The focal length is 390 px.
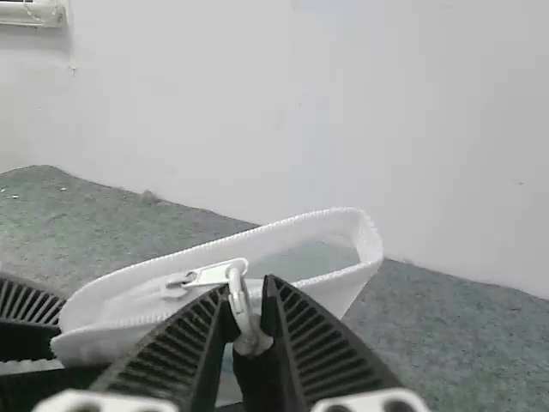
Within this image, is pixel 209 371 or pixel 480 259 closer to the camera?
pixel 209 371

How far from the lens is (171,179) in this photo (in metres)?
0.567

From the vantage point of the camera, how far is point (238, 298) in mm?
122

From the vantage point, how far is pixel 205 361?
0.093 metres

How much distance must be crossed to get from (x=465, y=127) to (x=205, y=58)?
312 millimetres

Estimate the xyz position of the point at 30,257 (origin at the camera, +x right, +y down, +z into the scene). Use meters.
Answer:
(-0.299, 0.061, 0.461)

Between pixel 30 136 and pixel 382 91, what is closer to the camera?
pixel 382 91

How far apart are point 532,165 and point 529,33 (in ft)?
0.422

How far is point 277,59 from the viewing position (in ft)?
1.469

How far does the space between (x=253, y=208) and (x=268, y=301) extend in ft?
1.382

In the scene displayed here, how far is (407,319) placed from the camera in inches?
15.93

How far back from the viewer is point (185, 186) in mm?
564

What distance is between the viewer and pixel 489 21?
1.228ft

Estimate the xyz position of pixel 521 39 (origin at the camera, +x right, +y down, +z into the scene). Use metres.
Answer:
(0.229, -0.161, 0.371)

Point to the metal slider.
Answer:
(202, 277)

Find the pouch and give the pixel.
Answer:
[326, 235]

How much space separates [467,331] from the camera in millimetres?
395

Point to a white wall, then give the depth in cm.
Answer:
(344, 104), 44.2 cm

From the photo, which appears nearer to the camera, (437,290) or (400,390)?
(400,390)

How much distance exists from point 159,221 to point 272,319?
46.2 centimetres
